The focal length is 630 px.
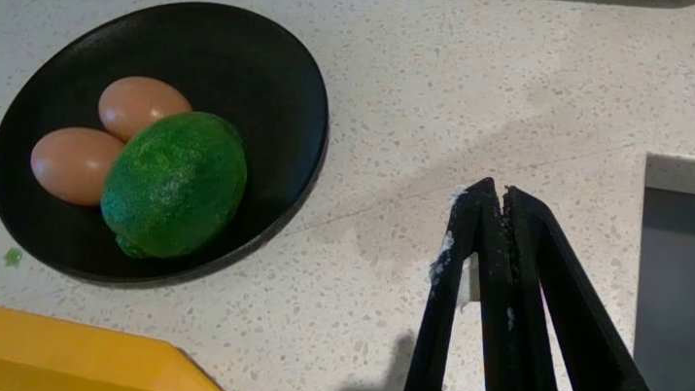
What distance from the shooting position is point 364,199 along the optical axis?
388 mm

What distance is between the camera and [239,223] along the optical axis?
1.243ft

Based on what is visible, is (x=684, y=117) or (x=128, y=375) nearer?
(x=128, y=375)

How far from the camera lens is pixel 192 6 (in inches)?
17.97

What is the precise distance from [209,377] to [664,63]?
344 millimetres

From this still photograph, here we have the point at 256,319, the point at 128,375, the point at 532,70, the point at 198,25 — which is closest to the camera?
the point at 128,375

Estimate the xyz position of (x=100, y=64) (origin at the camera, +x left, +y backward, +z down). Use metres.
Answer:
(0.163, -0.458, -0.087)

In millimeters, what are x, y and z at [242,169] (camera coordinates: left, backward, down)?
(56, -361, -14)

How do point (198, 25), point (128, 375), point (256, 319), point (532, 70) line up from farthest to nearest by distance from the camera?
point (198, 25) > point (532, 70) > point (256, 319) > point (128, 375)

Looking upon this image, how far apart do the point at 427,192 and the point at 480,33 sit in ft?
0.43

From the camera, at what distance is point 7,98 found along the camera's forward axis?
0.47 meters

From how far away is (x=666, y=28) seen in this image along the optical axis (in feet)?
1.37

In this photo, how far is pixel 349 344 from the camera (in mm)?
346

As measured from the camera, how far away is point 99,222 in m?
0.40

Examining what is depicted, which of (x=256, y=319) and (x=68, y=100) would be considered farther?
(x=68, y=100)

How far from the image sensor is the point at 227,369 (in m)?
0.35

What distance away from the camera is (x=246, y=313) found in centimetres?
36.5

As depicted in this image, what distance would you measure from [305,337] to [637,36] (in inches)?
11.77

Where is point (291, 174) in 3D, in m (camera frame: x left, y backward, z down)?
(0.033, -0.393, -0.012)

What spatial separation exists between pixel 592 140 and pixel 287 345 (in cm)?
22.3

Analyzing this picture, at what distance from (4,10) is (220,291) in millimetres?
288

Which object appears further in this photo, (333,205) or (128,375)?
(333,205)

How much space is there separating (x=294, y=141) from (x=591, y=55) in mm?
207
